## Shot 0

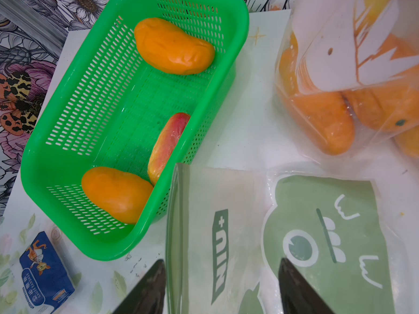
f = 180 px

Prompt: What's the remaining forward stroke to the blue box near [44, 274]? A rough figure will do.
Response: 0.13 m

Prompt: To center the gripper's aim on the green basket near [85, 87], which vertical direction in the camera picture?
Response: up

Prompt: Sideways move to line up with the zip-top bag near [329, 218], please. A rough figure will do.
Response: right 0.14 m

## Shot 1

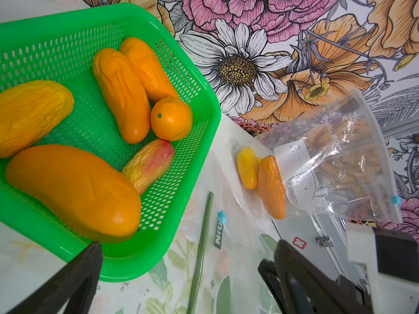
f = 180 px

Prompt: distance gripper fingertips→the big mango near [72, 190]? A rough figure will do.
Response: 0.16 m

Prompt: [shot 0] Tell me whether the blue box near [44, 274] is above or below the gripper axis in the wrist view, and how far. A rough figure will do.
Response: down 0.21 m

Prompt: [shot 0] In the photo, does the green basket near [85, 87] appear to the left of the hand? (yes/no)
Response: yes

